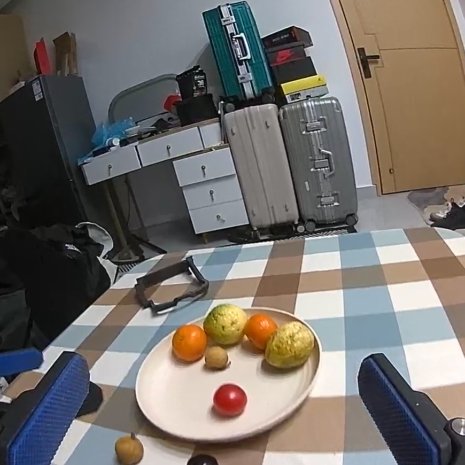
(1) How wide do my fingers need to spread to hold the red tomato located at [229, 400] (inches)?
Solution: About 1.3 in.
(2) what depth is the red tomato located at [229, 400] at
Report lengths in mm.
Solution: About 294 mm.
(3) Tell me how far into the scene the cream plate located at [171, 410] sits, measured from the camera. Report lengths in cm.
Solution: About 32.6 cm.
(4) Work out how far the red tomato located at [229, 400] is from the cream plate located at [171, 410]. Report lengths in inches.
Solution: About 2.9 in.
